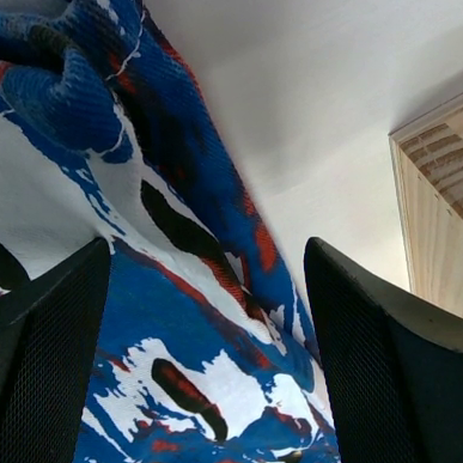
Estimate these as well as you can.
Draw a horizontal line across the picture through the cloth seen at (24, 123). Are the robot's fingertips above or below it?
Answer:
Below
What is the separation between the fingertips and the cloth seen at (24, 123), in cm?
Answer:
Approx. 6.7 cm
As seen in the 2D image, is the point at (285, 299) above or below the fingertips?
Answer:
Below
